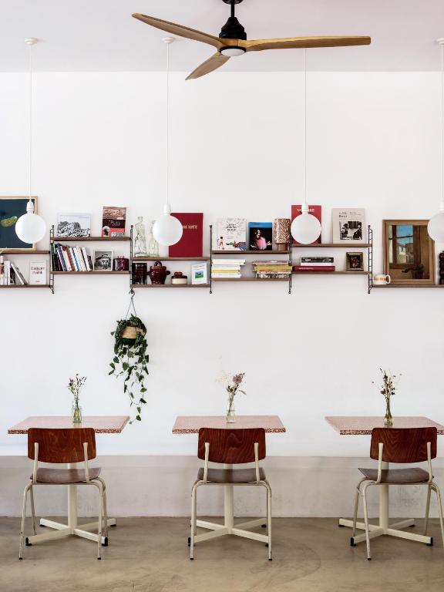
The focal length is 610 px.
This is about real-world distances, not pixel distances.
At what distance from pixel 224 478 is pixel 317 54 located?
3.15 metres

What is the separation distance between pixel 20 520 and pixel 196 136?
327cm

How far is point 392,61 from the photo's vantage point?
4.66m

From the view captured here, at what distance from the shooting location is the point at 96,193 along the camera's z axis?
16.0 feet

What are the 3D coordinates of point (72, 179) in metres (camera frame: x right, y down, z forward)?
(-1.21, -0.94, 4.89)

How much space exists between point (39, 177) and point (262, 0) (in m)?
2.27

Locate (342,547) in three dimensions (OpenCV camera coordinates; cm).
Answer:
(80, 166, 400)

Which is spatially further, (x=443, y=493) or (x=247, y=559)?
(x=443, y=493)

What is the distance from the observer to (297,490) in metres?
4.64

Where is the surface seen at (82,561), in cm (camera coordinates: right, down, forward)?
(-86, 164, 374)

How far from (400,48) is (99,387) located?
3440mm

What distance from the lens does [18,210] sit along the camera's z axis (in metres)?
4.86

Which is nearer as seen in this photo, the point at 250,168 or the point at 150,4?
the point at 150,4

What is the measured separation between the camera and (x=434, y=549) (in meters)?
3.96

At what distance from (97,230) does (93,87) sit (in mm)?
1161

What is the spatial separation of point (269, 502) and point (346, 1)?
3126 mm

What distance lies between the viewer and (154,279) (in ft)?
15.7

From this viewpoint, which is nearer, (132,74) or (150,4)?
(150,4)

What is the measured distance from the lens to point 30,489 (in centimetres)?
408

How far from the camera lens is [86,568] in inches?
143

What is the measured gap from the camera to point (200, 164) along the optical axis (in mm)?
4918
